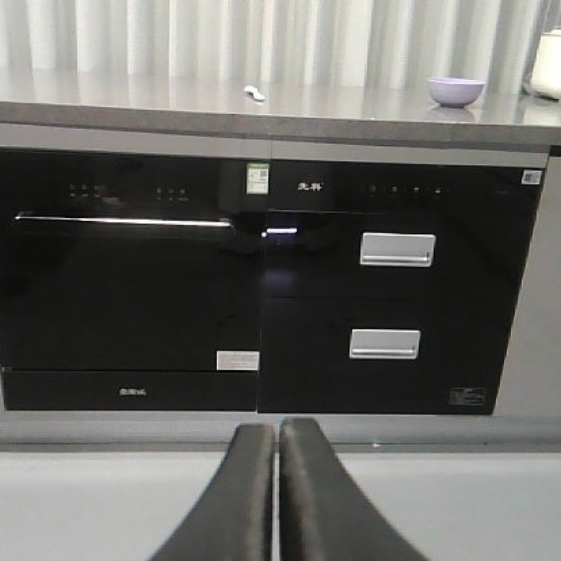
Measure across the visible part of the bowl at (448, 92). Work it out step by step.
Actual span ~ 11.0 cm
Edge pixels: (430, 92), (480, 92)
Span in pixels = 480 - 430 = 50 px
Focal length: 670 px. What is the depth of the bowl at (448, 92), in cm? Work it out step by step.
Distance = focal length * actual span / span in pixels = 670 * 11.0 / 50 = 147.4 cm
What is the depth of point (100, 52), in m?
1.87
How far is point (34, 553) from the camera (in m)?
1.37
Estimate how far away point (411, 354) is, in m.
1.57
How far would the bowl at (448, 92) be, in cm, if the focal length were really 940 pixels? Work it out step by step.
Distance = focal length * actual span / span in pixels = 940 * 11.0 / 50 = 206.8 cm
